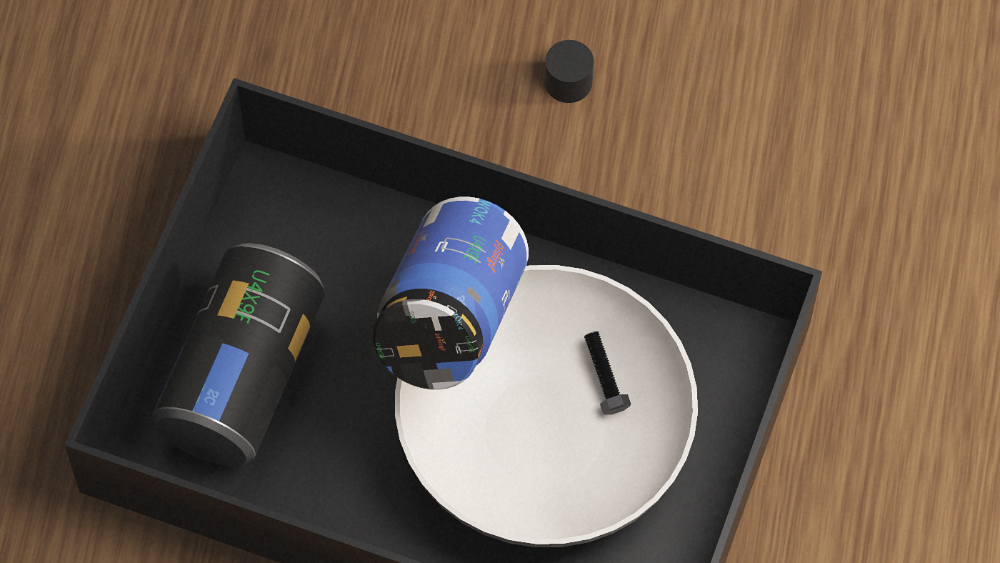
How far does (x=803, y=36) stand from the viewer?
202.0cm

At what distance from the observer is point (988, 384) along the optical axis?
6.288ft

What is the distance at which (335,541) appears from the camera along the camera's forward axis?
1.79 metres

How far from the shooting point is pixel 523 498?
6.149 feet

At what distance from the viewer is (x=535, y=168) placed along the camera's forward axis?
1.98 metres

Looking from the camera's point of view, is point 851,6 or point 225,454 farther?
point 851,6

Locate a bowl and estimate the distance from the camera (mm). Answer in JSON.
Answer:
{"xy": [549, 421], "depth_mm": 1897}

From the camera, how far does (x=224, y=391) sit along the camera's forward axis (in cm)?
183.8

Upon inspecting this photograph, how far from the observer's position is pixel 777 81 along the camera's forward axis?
2006 mm

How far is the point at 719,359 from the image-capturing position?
6.297 ft

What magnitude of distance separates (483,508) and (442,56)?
32.0cm

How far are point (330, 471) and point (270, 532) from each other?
79mm

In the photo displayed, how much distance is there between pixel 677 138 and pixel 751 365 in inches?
6.48

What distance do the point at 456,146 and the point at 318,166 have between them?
89mm

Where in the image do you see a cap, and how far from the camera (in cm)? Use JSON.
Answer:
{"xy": [568, 71], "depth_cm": 197.7}

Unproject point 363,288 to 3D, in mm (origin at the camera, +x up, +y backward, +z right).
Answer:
(-4, -1939, -85)

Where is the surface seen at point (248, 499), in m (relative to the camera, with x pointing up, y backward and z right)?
(-0.131, -1.878, -0.152)

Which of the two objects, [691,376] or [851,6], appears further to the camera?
[851,6]
